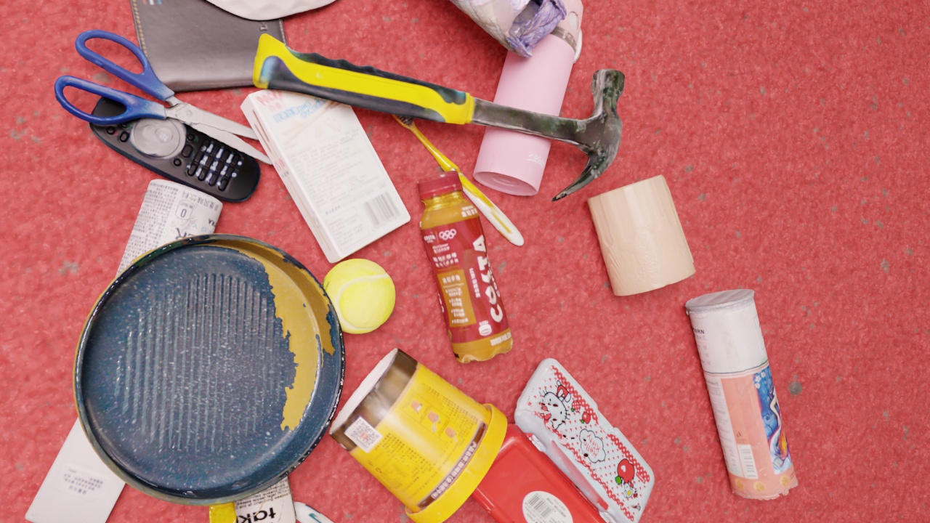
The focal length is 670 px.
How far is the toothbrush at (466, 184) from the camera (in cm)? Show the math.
Edges: (398, 116), (523, 245)
Actual size across the view ~ 17.4 cm
Size in pixels = sqrt((523 - 398)**2 + (245 - 116)**2) = 180 px
Distance = focal length * actual size / size in pixels = 670 * 17.4 / 180 = 64.8 cm
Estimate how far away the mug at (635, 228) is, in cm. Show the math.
Edges: (623, 186), (657, 289)
Actual size across the view ~ 11.3 cm
Size in pixels = sqrt((657 - 623)**2 + (289 - 186)**2) = 108 px
Distance = focal length * actual size / size in pixels = 670 * 11.3 / 108 = 70.1 cm
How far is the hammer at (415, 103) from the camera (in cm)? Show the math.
Edges: (254, 84), (622, 122)
Actual size across the view ~ 32.0 cm
Size in pixels = sqrt((622 - 254)**2 + (122 - 84)**2) = 370 px
Distance = focal length * actual size / size in pixels = 670 * 32.0 / 370 = 57.9 cm
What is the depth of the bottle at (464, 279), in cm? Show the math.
Edges: (437, 175), (486, 360)
Actual size across the view ~ 17.9 cm
Size in pixels = sqrt((486 - 437)**2 + (360 - 175)**2) = 191 px
Distance = focal length * actual size / size in pixels = 670 * 17.9 / 191 = 62.8 cm
